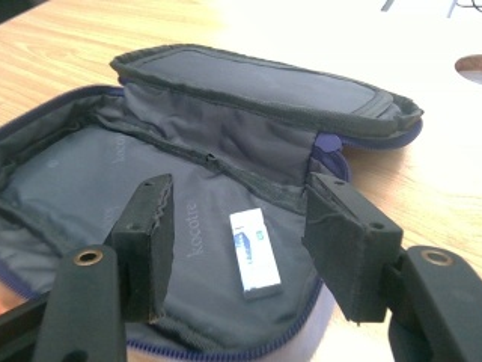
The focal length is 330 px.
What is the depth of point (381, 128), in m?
0.161
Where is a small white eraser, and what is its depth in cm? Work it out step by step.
Pixel: (255, 254)
Opposite edges: (237, 254), (269, 246)
Apparent size = √((269 - 237)² + (254 - 246)²) = 33 px
Real size ≈ 1.6 cm
Distance from the camera = focal length · real size / apparent size = 330 · 1.6 / 33 = 16.0 cm
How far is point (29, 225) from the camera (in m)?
0.182
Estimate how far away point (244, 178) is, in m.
0.198
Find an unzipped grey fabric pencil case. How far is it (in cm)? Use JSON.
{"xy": [83, 187], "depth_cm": 20.8}
